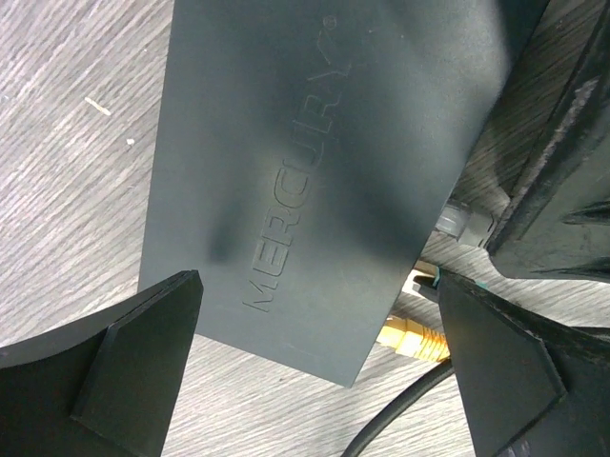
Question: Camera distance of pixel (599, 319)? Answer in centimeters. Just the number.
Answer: 17

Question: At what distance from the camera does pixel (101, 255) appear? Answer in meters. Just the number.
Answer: 0.20

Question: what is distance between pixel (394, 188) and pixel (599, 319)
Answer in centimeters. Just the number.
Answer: 11

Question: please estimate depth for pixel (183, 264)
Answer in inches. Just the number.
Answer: 6

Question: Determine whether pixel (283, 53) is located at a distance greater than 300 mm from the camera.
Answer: No.

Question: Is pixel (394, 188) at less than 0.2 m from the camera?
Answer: Yes.

